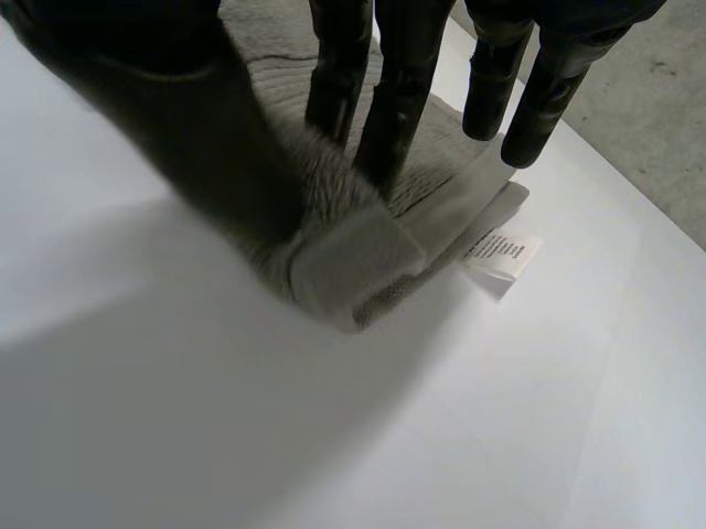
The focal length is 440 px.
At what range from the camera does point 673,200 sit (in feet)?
1.74

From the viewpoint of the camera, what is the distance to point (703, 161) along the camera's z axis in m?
0.50

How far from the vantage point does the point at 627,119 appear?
0.53 meters

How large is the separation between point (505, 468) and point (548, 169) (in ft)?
0.91

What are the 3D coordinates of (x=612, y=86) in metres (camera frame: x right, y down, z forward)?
(0.324, -0.215, 0.530)

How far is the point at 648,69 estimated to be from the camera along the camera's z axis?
506 millimetres

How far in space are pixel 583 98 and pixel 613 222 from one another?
0.27 m

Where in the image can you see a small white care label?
(502, 256)

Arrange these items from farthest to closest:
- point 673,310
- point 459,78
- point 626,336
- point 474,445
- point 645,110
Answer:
point 645,110
point 459,78
point 673,310
point 626,336
point 474,445

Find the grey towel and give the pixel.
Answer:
[448, 164]

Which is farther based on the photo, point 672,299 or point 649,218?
point 649,218

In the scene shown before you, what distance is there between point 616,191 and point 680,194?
0.14 metres

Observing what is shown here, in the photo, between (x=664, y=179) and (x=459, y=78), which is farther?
(x=664, y=179)

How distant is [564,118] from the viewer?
1.867 ft

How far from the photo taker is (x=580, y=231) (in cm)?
29.7

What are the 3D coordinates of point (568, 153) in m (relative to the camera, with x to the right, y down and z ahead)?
(0.224, -0.110, 0.441)

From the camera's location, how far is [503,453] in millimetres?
150

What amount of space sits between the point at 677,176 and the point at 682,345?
1.155ft

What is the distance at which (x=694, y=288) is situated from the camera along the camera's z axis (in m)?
0.38
